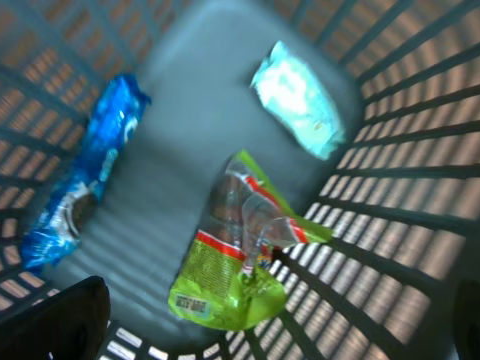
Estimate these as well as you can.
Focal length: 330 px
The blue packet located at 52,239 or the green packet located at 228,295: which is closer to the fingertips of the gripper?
green packet

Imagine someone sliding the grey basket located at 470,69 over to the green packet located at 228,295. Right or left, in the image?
left

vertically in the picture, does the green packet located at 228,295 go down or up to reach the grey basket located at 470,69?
up

